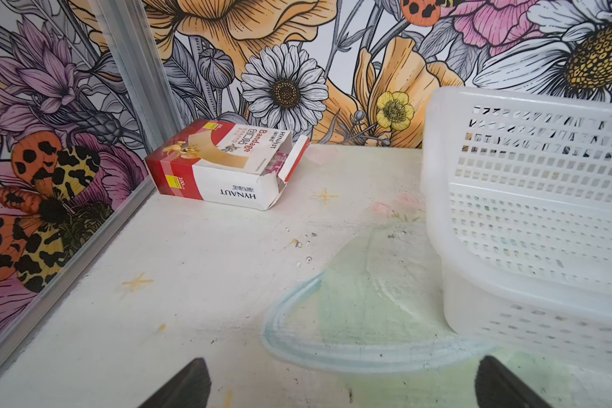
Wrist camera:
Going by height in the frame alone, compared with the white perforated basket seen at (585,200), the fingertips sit lower.
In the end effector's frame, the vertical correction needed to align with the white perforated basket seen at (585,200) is 4.1 centimetres down.
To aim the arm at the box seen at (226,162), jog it 13.0 centimetres to the left and 0.6 centimetres up.
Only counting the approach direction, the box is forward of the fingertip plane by 22.9 centimetres.
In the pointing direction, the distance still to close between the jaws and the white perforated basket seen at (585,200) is 24.2 centimetres.
